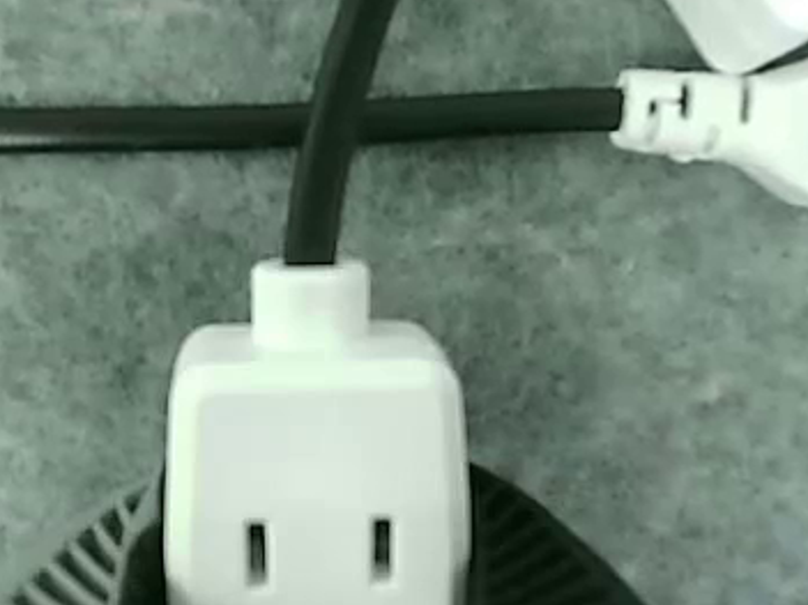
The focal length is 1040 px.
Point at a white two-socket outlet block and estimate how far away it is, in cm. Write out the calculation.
Pixel: (316, 458)
Opposite edges: (164, 540), (468, 540)
Size in pixels = 468 - 164 = 304 px
True size ≈ 3.0 cm
Depth = focal length * true size / size in pixels = 1040 * 3.0 / 304 = 10.3 cm
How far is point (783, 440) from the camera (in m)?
0.139
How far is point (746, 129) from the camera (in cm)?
12.4
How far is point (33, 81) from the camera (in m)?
0.122
